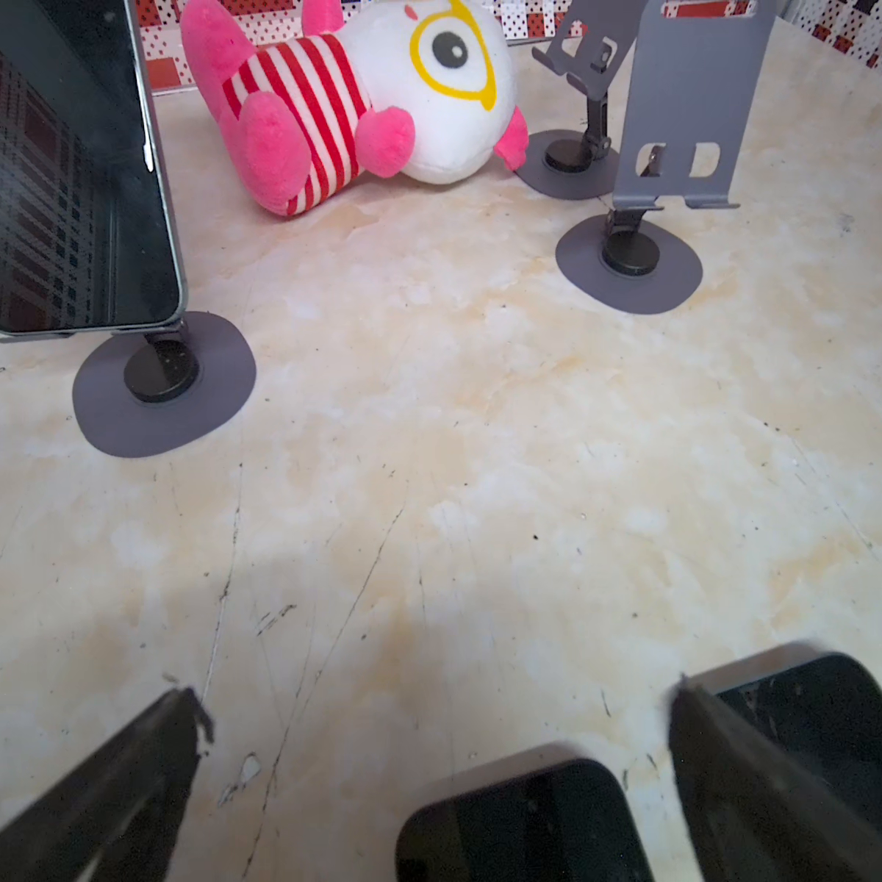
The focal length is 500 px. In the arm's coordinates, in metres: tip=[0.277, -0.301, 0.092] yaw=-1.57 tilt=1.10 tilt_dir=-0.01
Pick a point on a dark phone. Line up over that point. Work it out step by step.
Dark phone: at (543, 828)
Spot straight below the gripper: (422, 767)
Gap right in the image: about 0.036 m
Gap up in the image: about -0.015 m
Image right, in the arm's axes = (cos(yaw), sin(yaw)) = (cos(-1.57), sin(-1.57)) = (0.001, -1.000)
Image up, in the arm's axes = (-sin(yaw), cos(yaw)) = (1.000, 0.001)
Move = gap right * image right + gap up * image up = 0.036 * (0.001, -1.000) + (-0.015) * (1.000, 0.001) = (-0.015, -0.036) m
Goal = tip + move = (0.277, -0.301) + (-0.015, -0.036) = (0.262, -0.337) m
Length of the move = sqrt((-0.015)^2 + (-0.036)^2) = 0.039 m
Lined up to begin with (within 0.02 m)? 0.039 >= 0.02, so no
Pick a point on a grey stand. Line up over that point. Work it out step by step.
Grey stand: at (126, 427)
Spot straight below the gripper: (422, 767)
Gap right in the image: about -0.137 m
Gap up in the image: about 0.125 m
Image right, in the arm's axes = (cos(yaw), sin(yaw)) = (cos(-1.57), sin(-1.57)) = (0.001, -1.000)
Image up, in the arm's axes = (-sin(yaw), cos(yaw)) = (1.000, 0.001)
Move = gap right * image right + gap up * image up = -0.137 * (0.001, -1.000) + 0.125 * (1.000, 0.001) = (0.125, 0.137) m
Goal = tip + move = (0.277, -0.301) + (0.125, 0.137) = (0.402, -0.164) m
Length of the move = sqrt(0.125^2 + 0.137^2) = 0.185 m
Lined up to begin with (within 0.02 m)? 0.185 >= 0.02, so no
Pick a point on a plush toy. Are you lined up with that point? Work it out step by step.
Plush toy: at (386, 96)
Spot straight below the gripper: (422, 767)
Gap right in the image: about -0.023 m
Gap up in the image: about 0.299 m
Image right, in the arm's axes = (cos(yaw), sin(yaw)) = (cos(-1.57), sin(-1.57)) = (0.001, -1.000)
Image up, in the arm's axes = (-sin(yaw), cos(yaw)) = (1.000, 0.001)
Move = gap right * image right + gap up * image up = -0.023 * (0.001, -1.000) + 0.299 * (1.000, 0.001) = (0.299, 0.023) m
Goal = tip + move = (0.277, -0.301) + (0.299, 0.023) = (0.576, -0.278) m
Length of the move = sqrt(0.299^2 + 0.023^2) = 0.300 m
Lined up (within 0.02 m)? 0.300 >= 0.02, so no
